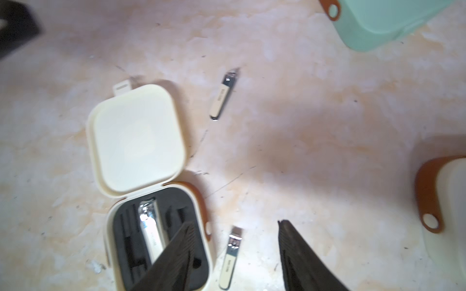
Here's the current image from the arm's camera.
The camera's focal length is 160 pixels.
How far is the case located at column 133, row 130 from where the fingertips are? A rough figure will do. 17 centimetres
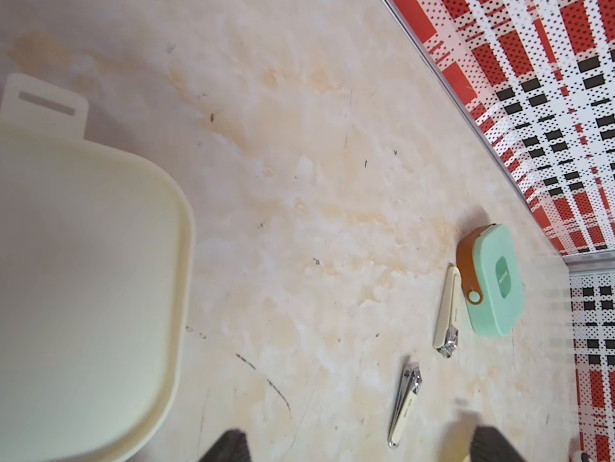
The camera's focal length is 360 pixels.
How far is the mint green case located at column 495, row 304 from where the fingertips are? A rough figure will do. 33 centimetres
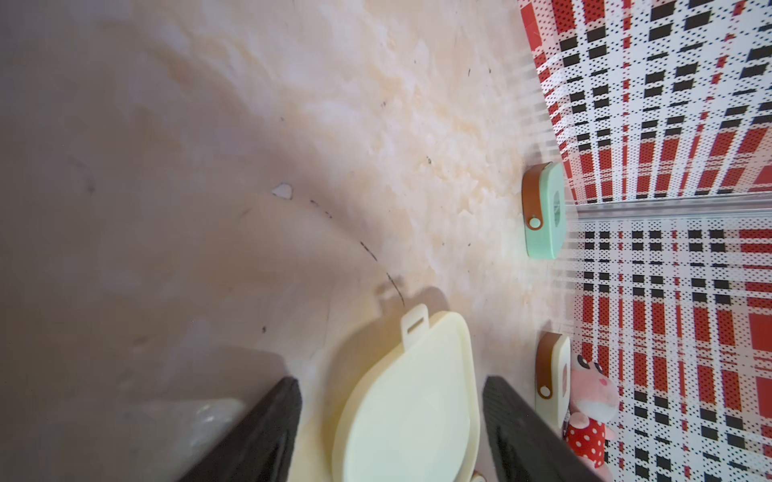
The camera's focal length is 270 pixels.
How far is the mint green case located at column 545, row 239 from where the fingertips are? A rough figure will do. 29 centimetres
